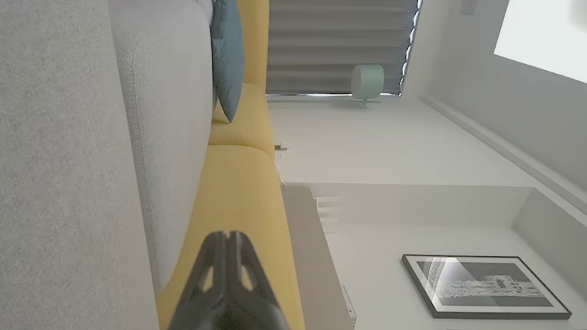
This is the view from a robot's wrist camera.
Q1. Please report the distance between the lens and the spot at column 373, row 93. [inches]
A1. 139.2 inches

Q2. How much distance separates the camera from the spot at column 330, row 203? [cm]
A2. 220.4 centimetres

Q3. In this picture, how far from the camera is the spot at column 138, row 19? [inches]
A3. 26.8 inches

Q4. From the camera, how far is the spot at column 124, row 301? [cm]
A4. 34.1 centimetres

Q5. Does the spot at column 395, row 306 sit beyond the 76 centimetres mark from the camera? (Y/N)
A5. Y

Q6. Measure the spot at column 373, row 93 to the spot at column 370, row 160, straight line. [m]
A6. 1.197 metres

